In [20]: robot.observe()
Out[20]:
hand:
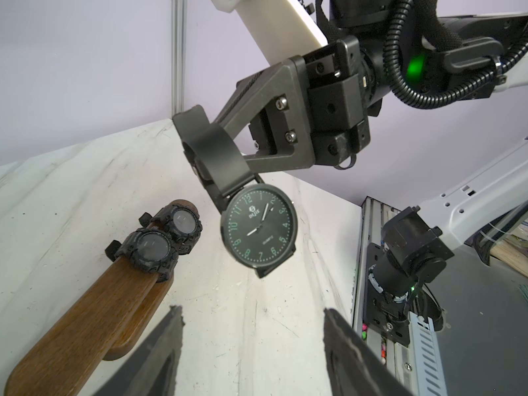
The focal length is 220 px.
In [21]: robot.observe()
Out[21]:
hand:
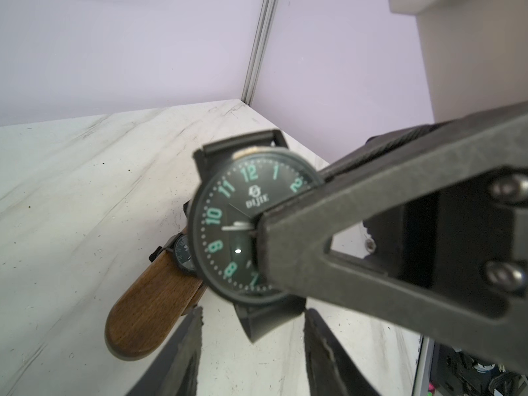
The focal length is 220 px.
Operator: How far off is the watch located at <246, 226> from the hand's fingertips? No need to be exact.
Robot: ~2 inches
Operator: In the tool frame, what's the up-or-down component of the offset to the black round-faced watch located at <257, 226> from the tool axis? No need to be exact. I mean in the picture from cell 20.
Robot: up 1 inch
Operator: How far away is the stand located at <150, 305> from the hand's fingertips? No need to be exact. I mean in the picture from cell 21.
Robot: ~5 inches
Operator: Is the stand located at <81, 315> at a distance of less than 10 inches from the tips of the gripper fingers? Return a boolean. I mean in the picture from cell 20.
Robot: true
